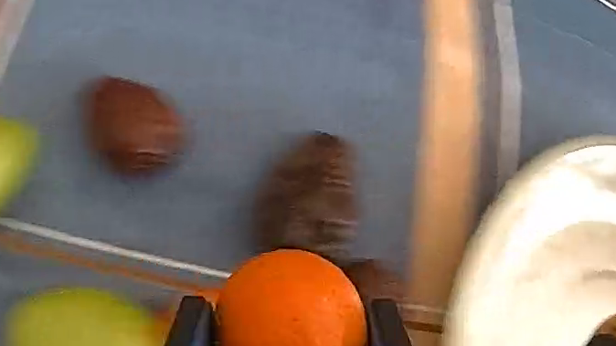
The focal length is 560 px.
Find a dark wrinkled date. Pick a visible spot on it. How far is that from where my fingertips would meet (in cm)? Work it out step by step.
Where the fingertips would meet: pixel (278, 308), depth ≈ 13.1 cm
Dark wrinkled date: pixel (309, 199), depth ≈ 19.2 cm
Forward = object depth - fingertip depth = 19.2 - 13.1 = 6.1 cm
Right of the fingertips ≈ 1.0 cm
Down from the fingertips ≈ -2.2 cm
Distance = √(forward² + right² + down²) = √(6.1² + 1.0² + (-2.2)²) = 6.6 cm
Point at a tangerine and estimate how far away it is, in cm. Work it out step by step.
Position in the image: (289, 314)
Edge pixels: (218, 337), (366, 328)
Size in pixels = √((366 - 218)² + (337 - 328)²) = 148 px
Real size ≈ 2.8 cm
Depth = focal length × real size / size in pixels = 560 × 2.8 / 148 = 10.6 cm
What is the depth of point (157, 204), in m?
0.206
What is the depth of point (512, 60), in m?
0.265
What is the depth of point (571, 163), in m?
0.222
